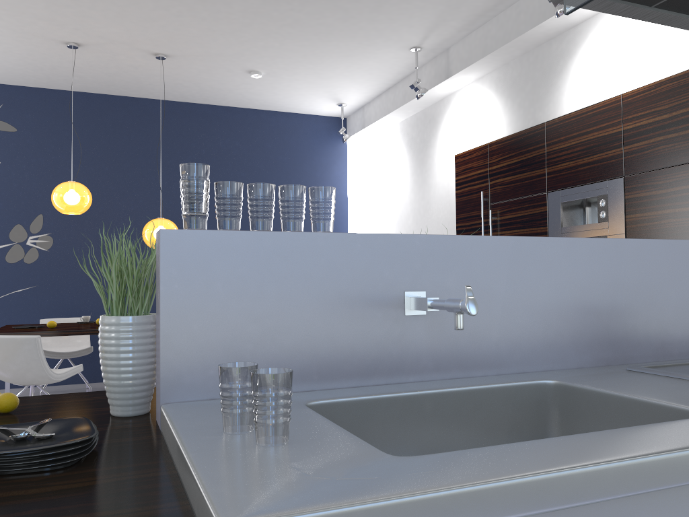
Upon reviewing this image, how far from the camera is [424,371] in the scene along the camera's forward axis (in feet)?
5.20

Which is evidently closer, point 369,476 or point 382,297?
point 369,476

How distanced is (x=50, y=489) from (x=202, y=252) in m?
0.59

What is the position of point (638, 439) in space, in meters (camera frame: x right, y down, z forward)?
(0.48, 0.30, 0.99)

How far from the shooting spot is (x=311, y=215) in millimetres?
1531

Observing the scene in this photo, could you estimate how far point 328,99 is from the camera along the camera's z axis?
765 centimetres

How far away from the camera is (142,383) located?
1.45m

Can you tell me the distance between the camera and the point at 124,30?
5.48m

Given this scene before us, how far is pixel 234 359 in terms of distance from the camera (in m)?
1.40

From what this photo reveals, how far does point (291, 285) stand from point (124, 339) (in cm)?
42

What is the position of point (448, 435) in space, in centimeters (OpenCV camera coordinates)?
(26, 44, 148)

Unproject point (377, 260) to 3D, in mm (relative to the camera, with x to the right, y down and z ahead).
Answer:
(85, 4, 1546)

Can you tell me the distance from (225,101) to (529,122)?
13.3 feet

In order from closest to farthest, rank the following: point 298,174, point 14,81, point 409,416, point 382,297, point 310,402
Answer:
1. point 310,402
2. point 409,416
3. point 382,297
4. point 14,81
5. point 298,174

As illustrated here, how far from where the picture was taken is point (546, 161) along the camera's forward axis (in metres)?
5.03

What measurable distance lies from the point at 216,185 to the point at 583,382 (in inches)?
41.6

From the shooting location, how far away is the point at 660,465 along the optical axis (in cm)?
90

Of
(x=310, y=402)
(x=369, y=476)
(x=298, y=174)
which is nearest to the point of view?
(x=369, y=476)

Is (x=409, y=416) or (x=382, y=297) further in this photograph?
(x=382, y=297)

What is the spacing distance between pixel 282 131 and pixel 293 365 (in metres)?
7.01

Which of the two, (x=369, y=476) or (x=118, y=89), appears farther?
(x=118, y=89)

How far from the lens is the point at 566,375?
165cm

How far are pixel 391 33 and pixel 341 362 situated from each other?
15.7 ft
